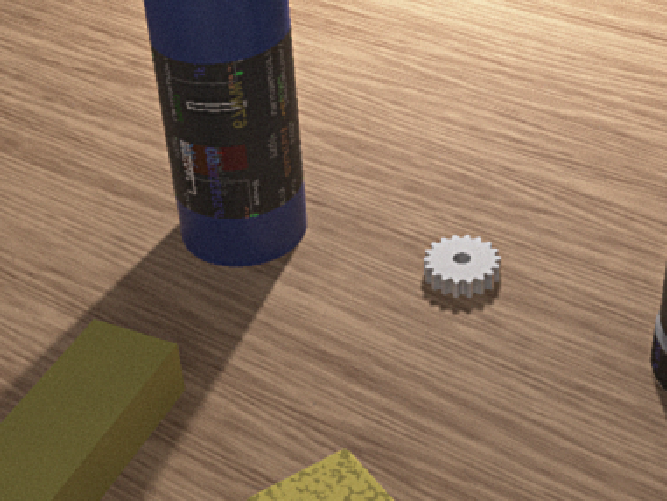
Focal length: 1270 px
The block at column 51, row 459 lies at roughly 67 centimeters from the camera.
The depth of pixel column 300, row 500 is 65 centimeters.
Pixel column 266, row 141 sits 79 centimeters from the camera.
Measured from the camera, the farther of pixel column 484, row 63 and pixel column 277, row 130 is pixel column 484, row 63.
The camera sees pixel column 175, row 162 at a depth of 81 centimeters.
